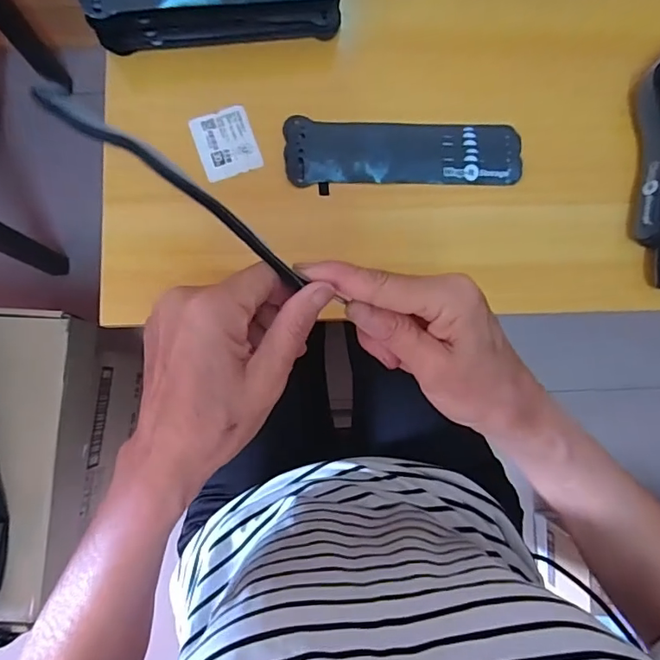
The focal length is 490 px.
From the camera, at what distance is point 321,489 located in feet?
1.35

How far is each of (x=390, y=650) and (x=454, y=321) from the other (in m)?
0.15

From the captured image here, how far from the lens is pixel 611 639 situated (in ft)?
0.73

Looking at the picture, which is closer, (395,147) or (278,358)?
(278,358)

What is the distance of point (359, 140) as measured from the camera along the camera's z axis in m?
0.43

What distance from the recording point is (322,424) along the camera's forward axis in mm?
559

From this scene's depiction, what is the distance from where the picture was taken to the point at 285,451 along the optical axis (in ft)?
1.77

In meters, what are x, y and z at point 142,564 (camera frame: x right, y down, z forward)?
(-0.093, 0.117, 0.246)

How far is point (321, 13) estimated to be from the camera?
0.41 metres

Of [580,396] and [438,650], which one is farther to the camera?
[580,396]

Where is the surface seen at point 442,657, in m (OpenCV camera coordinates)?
(0.048, 0.138, 0.209)

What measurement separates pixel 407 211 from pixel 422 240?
3.6cm

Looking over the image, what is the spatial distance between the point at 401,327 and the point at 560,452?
0.10 m

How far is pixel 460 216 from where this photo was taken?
0.49 m

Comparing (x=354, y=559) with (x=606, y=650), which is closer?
(x=606, y=650)

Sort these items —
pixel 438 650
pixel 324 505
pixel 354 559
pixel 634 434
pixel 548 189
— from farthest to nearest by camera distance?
pixel 634 434 → pixel 548 189 → pixel 324 505 → pixel 354 559 → pixel 438 650

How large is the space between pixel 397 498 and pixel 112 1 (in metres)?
0.45

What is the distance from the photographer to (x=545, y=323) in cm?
119.2

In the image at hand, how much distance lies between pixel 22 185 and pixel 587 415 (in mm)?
1292

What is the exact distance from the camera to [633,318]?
1037 mm

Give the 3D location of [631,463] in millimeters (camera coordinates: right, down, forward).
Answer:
(670, 297, 1101)

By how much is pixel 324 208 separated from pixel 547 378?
1001 mm

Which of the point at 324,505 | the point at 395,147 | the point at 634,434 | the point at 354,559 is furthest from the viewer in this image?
the point at 634,434
